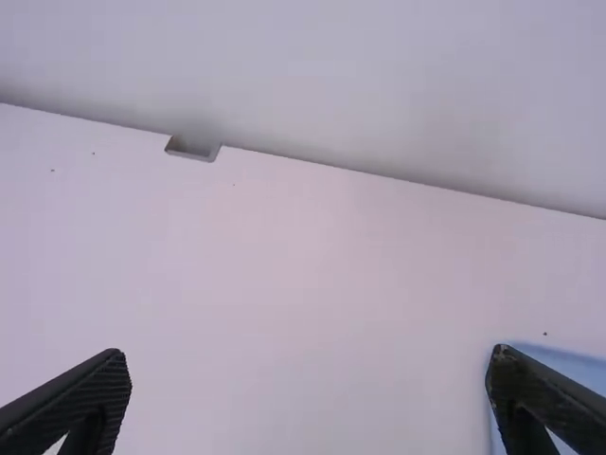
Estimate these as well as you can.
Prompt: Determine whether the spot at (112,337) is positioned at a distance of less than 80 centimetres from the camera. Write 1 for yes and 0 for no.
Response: 1

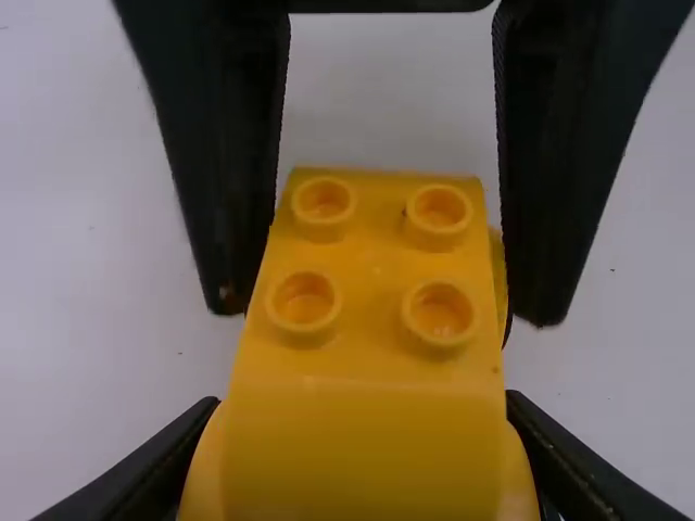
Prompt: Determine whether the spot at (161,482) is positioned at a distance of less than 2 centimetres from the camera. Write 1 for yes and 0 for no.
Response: 0

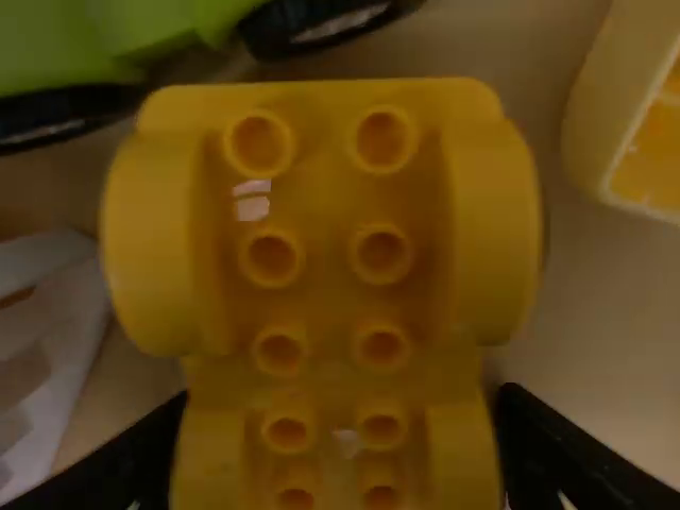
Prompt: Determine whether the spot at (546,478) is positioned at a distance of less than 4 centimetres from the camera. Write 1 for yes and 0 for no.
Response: 0

